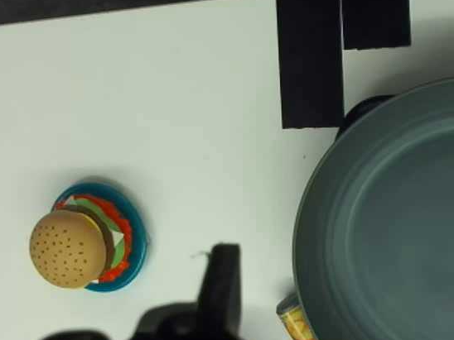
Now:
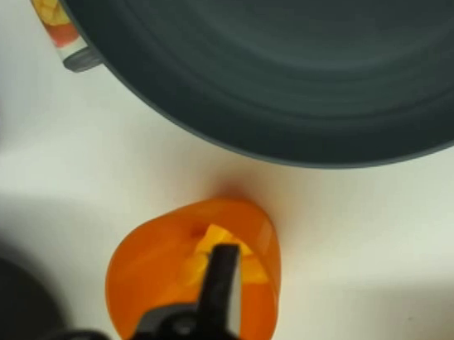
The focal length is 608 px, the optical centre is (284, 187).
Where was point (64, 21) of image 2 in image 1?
[308, 337]
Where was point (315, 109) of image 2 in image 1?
out of view
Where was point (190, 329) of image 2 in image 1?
on the gripper
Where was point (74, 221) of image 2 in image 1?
out of view
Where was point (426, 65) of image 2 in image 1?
out of view
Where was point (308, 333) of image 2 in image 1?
out of view
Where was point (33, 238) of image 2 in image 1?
out of view
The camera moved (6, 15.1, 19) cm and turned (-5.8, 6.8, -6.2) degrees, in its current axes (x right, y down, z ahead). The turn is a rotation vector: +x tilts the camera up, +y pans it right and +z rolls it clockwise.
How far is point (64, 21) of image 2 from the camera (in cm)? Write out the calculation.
Match in image 1: (308, 337)
Lens distortion: small
Without the rotation = (308, 337) rotated by (5.8, -6.8, 6.2) degrees = (223, 271)
Disparity in y = 271 - 21 = 250 px
Pixels from centre = 271 - 187 = 84 px
Depth = (focal length · move down - pixels from centre · move ahead) / disparity = (608 · 15.1 - 84 · 19) / 250 = (9180.8 - 1596) / 250 = 7584.8 / 250 = 30.3 cm
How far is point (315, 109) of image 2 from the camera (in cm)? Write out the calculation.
Match in image 1: out of view, so can't triangulate
Depth by eye ≈ 27.9 cm
